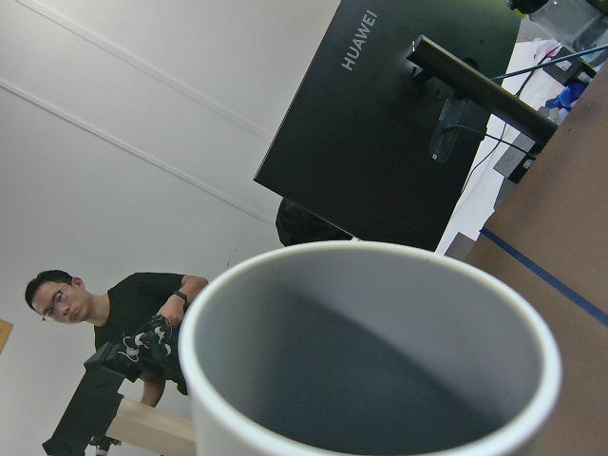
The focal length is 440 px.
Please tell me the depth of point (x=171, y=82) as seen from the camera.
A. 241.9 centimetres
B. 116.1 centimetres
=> A
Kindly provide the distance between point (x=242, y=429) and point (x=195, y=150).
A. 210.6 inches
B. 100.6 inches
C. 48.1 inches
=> B
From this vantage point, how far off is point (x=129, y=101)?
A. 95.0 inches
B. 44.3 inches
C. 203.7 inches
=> A
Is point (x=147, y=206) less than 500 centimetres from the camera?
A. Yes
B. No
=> A
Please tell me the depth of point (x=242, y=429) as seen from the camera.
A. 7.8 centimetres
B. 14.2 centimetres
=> A
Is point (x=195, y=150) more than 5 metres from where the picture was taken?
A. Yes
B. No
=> B
